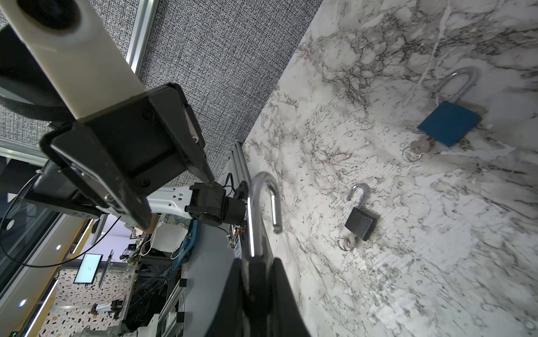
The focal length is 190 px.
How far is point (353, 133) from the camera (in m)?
0.302
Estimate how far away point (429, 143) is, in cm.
21.0
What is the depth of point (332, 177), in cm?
31.0
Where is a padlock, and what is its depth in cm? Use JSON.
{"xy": [361, 222], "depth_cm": 23.8}
